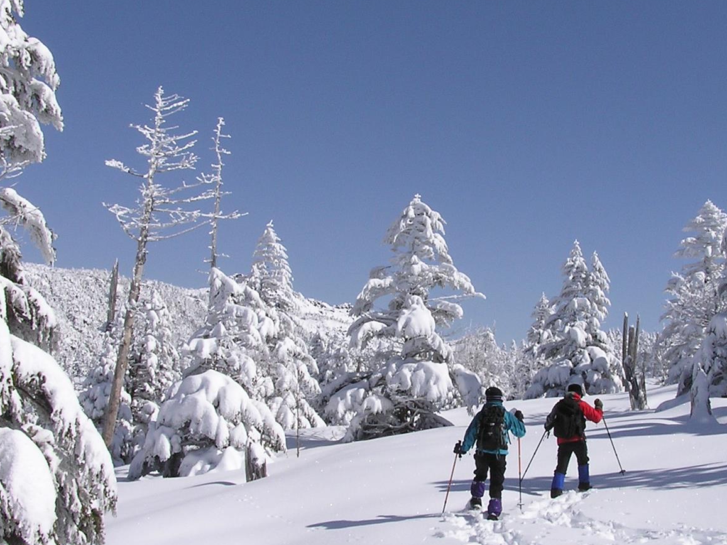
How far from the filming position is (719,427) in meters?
14.8

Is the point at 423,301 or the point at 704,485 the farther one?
the point at 423,301

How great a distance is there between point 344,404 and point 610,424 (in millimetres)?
10207

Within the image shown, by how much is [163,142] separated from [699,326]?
27.2 m

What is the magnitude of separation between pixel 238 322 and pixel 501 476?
1590cm

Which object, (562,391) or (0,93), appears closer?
(0,93)

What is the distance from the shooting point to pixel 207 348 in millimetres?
24200

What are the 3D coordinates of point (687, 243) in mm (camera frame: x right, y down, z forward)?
(18414, -1657, 40634)

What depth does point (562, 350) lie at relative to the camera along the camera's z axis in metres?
36.2

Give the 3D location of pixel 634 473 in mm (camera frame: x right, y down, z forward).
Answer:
(4692, 3476, 12359)

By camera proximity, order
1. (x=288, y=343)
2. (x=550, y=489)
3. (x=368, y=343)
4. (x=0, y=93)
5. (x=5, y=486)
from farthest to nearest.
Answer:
1. (x=288, y=343)
2. (x=368, y=343)
3. (x=550, y=489)
4. (x=0, y=93)
5. (x=5, y=486)

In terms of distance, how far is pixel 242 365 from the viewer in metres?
24.9

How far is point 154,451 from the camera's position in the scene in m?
22.9

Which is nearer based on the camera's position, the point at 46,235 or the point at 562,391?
the point at 46,235

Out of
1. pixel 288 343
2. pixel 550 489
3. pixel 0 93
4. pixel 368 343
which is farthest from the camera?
pixel 288 343

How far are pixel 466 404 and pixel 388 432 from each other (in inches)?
122

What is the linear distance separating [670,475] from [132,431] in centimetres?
2730

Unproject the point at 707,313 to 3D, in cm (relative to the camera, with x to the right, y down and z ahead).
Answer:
(1587, 190, 3282)

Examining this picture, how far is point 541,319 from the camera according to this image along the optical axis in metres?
56.5

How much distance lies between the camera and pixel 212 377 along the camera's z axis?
23604 mm

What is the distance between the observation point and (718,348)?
22.1 meters

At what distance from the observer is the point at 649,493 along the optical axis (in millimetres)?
10758

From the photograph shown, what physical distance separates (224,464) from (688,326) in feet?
85.9
